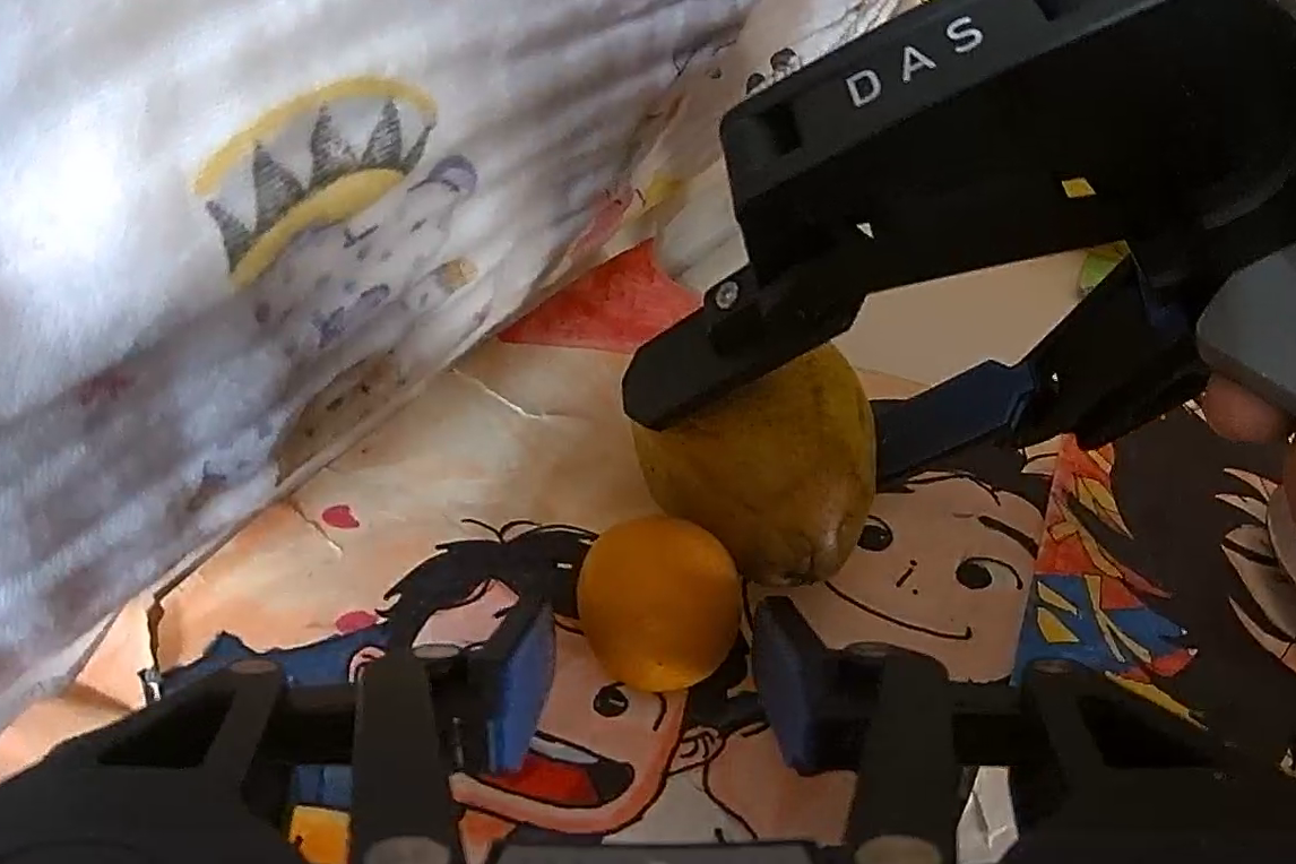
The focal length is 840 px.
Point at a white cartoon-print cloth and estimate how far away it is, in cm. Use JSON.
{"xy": [215, 17], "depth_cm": 6.8}
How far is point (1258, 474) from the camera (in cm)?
23.9
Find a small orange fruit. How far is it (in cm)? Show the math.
Pixel: (655, 584)
Edge pixels: (644, 518), (678, 689)
Size in pixels = √((678 − 644)² + (689 − 518)²) = 174 px
Actual size ≈ 3.4 cm
Distance = focal length × actual size / size in pixels = 840 × 3.4 / 174 = 16.4 cm
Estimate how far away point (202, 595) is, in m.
0.155
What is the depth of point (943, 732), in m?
0.078
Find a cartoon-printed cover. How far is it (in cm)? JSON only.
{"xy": [1132, 563], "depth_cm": 20.0}
